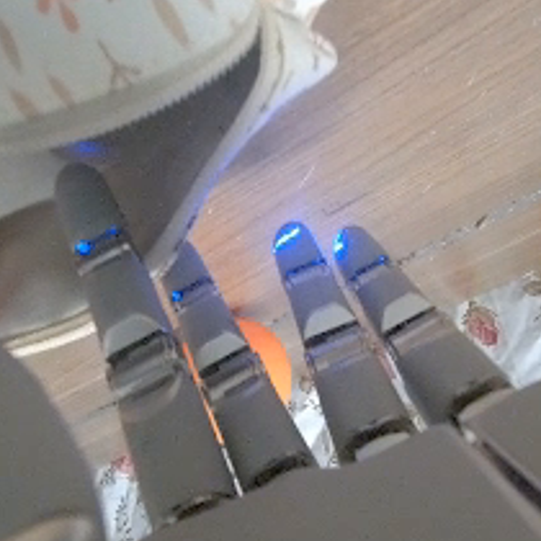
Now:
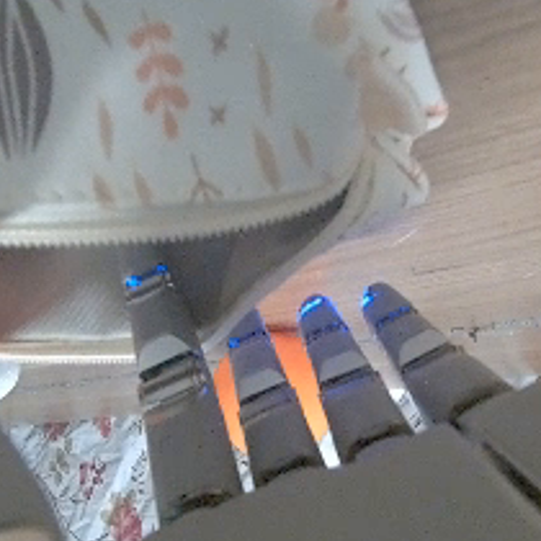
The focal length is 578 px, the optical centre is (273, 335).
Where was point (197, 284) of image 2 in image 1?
[123, 233]
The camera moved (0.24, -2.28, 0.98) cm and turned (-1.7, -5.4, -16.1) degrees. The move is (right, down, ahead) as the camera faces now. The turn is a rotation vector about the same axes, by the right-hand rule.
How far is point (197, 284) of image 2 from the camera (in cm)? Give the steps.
Match in image 1: (123, 233)
Lens distortion: small, but non-square pixels can throw off triangulation
Estimated depth ≈ 12.7 cm
